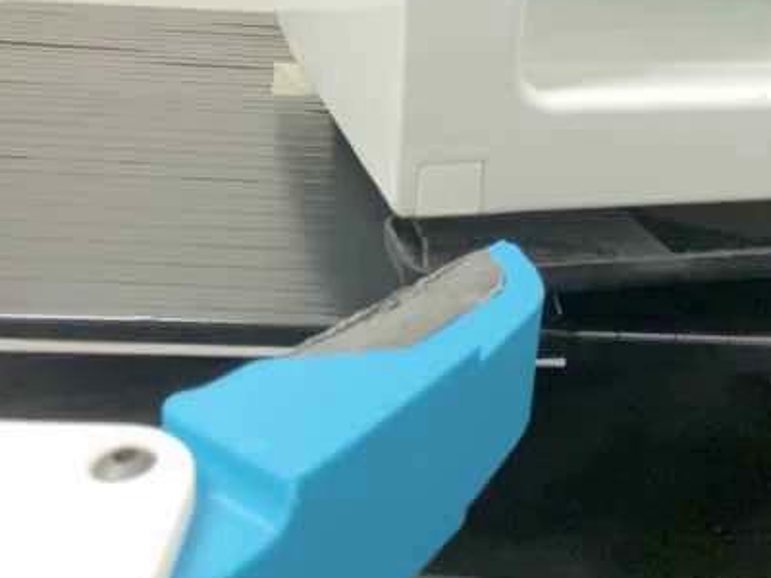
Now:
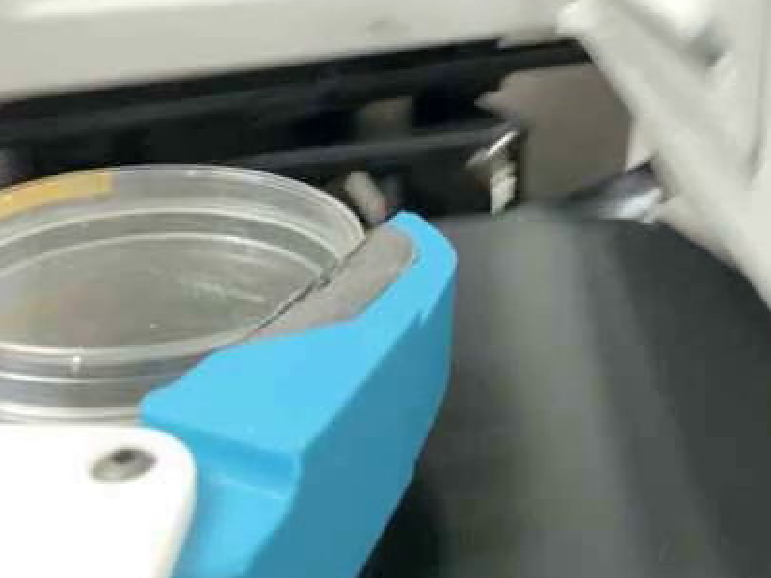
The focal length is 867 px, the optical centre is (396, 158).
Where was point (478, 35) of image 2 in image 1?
out of view
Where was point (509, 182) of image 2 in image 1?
out of view
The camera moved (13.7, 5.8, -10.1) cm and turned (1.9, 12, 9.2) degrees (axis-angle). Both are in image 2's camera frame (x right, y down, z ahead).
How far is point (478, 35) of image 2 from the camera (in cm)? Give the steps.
Match in image 1: out of view, so can't triangulate
Estimated depth ≈ 43.2 cm
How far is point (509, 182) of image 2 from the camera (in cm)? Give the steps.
Match in image 1: out of view, so can't triangulate
Estimated depth ≈ 43.9 cm
